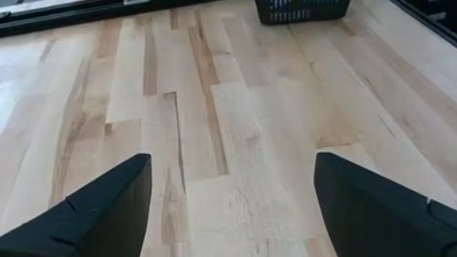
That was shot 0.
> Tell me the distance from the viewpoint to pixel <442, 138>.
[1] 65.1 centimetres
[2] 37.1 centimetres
2
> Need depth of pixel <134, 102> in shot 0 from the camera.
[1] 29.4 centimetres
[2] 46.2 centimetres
2
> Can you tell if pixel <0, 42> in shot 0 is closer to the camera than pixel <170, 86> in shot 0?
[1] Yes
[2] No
2
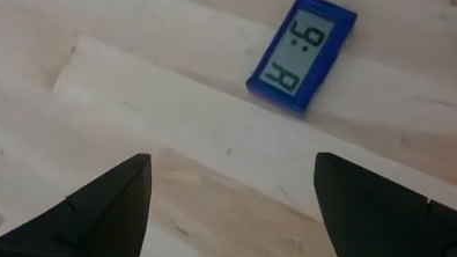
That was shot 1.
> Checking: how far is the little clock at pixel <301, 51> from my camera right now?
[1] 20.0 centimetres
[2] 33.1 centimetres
1
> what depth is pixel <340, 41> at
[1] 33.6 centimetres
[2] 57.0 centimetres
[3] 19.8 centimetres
3
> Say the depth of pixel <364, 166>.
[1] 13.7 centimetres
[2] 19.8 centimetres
2
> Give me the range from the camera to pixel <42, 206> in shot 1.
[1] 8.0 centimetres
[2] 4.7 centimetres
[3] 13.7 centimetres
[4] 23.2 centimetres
4
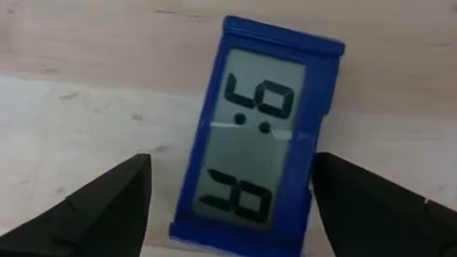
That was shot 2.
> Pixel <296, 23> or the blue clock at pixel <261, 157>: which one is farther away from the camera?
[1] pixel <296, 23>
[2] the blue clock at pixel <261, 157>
1
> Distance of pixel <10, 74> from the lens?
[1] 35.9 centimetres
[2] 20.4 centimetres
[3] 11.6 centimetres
3
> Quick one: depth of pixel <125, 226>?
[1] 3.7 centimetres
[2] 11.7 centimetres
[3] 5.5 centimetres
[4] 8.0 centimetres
4
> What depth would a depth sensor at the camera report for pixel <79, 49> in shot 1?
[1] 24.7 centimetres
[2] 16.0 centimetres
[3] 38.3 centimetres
1
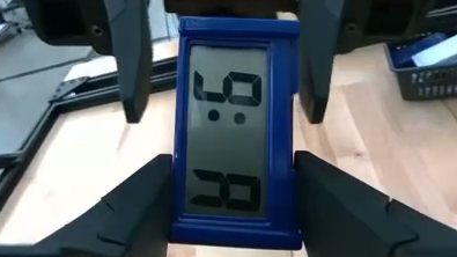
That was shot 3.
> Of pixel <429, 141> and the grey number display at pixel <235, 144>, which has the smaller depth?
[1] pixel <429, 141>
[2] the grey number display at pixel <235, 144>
2
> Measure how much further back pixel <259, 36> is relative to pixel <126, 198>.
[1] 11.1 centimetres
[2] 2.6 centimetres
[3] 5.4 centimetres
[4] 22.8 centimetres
2
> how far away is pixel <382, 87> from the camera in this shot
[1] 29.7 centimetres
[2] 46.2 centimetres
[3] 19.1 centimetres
2
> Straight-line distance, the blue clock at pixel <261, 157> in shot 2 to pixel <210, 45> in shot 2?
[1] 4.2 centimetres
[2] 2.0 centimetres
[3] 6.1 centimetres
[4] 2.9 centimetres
1
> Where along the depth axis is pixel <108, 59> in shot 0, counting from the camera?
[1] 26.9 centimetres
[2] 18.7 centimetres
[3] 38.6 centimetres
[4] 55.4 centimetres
4
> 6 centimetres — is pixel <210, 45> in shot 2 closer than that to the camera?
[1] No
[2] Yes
1
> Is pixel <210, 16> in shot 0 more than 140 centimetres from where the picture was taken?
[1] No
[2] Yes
1
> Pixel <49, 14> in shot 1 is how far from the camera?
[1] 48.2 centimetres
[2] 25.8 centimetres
2
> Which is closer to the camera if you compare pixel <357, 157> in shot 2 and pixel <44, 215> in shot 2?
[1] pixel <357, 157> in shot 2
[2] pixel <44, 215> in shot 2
2
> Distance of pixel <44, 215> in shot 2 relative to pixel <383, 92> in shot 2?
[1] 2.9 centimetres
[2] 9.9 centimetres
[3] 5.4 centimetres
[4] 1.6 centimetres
2
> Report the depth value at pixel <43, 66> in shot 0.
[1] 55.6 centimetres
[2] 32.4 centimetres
1
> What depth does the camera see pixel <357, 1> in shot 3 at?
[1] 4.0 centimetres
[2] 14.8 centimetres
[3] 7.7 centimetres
2
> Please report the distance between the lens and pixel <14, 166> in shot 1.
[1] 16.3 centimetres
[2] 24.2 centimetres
2
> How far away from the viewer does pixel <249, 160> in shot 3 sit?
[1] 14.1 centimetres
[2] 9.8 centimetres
2
